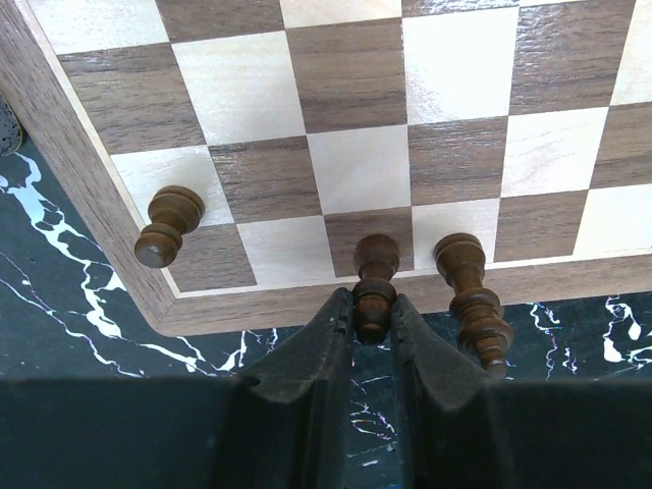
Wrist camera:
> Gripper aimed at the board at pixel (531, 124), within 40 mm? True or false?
False
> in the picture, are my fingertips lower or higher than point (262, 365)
In the picture, the fingertips appear higher than point (262, 365).
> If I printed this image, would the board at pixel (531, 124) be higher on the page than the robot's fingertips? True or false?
True.
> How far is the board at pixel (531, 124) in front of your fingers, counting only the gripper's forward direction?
The board at pixel (531, 124) is 1.3 in ahead.
